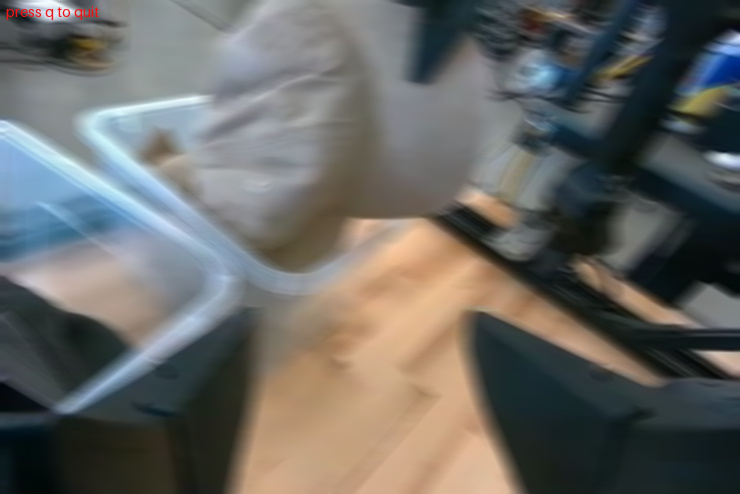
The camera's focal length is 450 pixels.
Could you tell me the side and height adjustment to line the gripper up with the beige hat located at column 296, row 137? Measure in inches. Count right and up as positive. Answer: -1.3, +1.0
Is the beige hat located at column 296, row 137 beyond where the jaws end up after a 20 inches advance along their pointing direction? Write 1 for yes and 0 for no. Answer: 0
